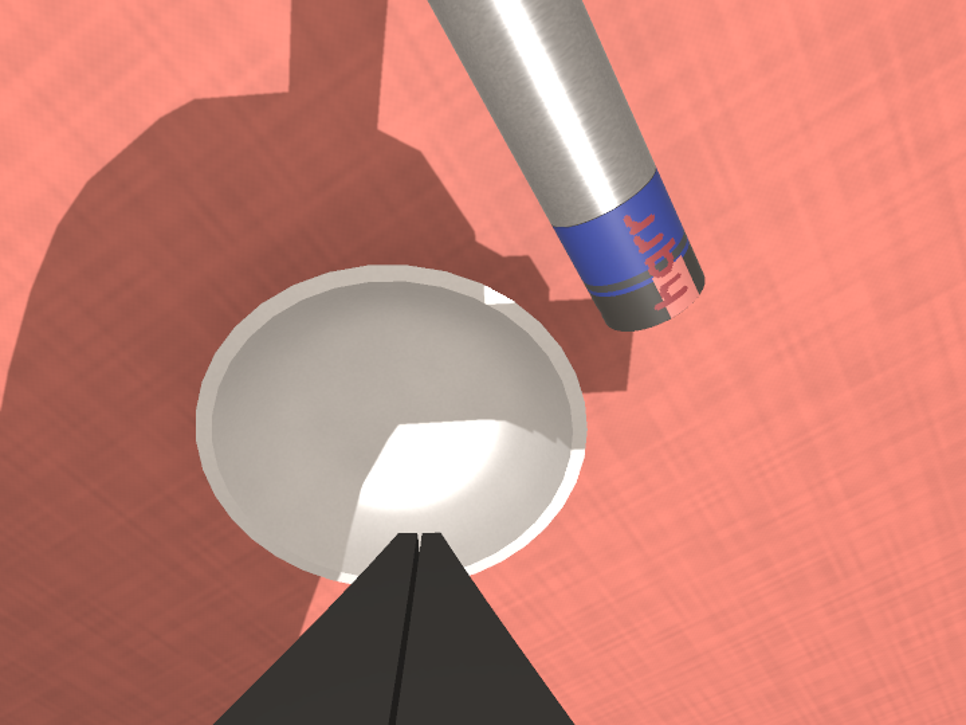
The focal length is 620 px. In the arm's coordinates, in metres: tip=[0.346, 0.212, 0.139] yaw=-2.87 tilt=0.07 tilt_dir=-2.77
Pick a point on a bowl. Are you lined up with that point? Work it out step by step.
Bowl: at (389, 420)
Where the gripper would land: (424, 412)
Error right in the image: about -0.008 m
Error up in the image: about -0.002 m
Image right, in the arm's axes = (cos(yaw), sin(yaw)) = (cos(-2.87), sin(-2.87)) = (-0.963, -0.268)
Image up, in the arm's axes = (-sin(yaw), cos(yaw)) = (0.268, -0.963)
Move = error right * image right + error up * image up = -0.008 * (-0.963, -0.268) + (-0.002) * (0.268, -0.963) = (0.007, 0.004) m
Goal = tip + move = (0.346, 0.212) + (0.007, 0.004) = (0.353, 0.216) m
Distance to move = sqrt(0.007^2 + 0.004^2) = 0.008 m
Lined up (within 0.02 m)? 0.008 < 0.02, so yes
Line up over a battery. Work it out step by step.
Battery: at (578, 152)
Where the gripper would land: (424, 412)
Error right in the image: about 0.028 m
Error up in the image: about 0.059 m
Image right, in the arm's axes = (cos(yaw), sin(yaw)) = (cos(-2.87), sin(-2.87)) = (-0.963, -0.268)
Image up, in the arm's axes = (-sin(yaw), cos(yaw)) = (0.268, -0.963)
Move = error right * image right + error up * image up = 0.028 * (-0.963, -0.268) + 0.059 * (0.268, -0.963) = (-0.011, -0.064) m
Goal = tip + move = (0.346, 0.212) + (-0.011, -0.064) = (0.335, 0.148) m
Distance to move = sqrt((-0.011)^2 + (-0.064)^2) = 0.065 m
Lined up before moving (within 0.02 m)? 0.065 >= 0.02, so no
